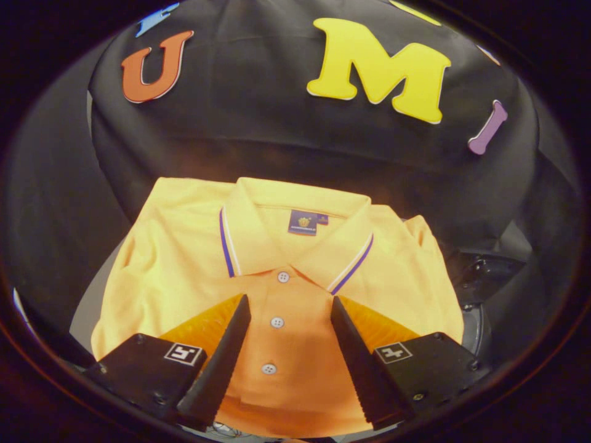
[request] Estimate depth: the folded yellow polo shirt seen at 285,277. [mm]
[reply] 169 mm
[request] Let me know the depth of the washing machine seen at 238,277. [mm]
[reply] This image doesn't seem to have a washing machine in it.
